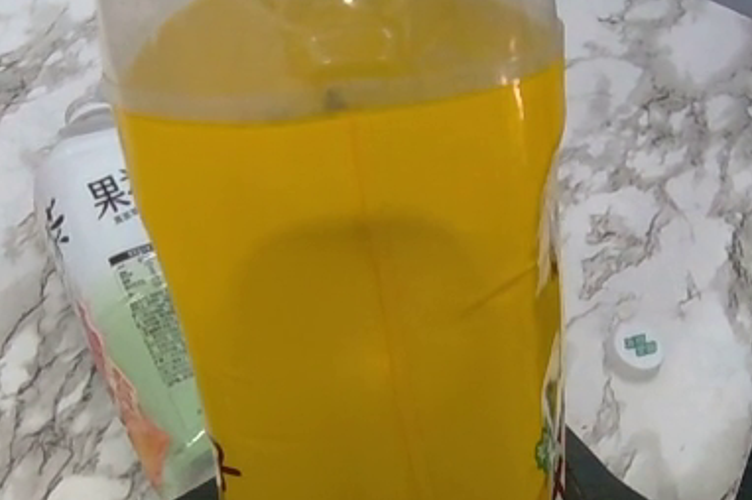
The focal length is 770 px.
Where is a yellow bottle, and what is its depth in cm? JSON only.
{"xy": [341, 99], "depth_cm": 6.1}
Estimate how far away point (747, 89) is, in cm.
56.6
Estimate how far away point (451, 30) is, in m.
0.064
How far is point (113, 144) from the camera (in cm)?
34.1
